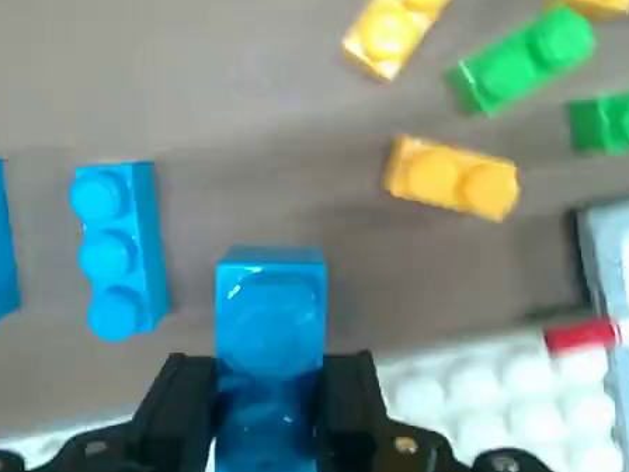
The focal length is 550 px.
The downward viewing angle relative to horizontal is 79°.
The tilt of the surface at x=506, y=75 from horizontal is 7°.
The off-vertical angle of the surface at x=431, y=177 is 80°.
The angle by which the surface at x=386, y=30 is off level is 4°.
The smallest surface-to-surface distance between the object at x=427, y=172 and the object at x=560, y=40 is 2.1 centimetres.
